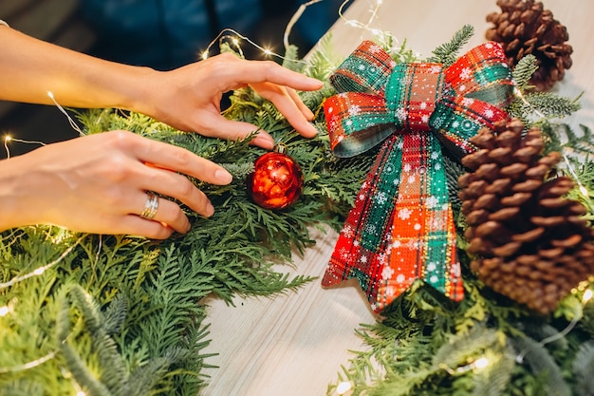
Estimate the true distance between the spot at 71,208 and the red christmas ball ornament at 275,179. -> Approximately 0.177 m
Checking: how far is the spot at 71,208 from my camera right now? -> Approximately 0.640 m
I want the depth gap: how far behind the spot at 566,256 is the spot at 229,227? -> Approximately 0.131 m
Depth reading at the red christmas ball ornament? -> Approximately 0.666 m
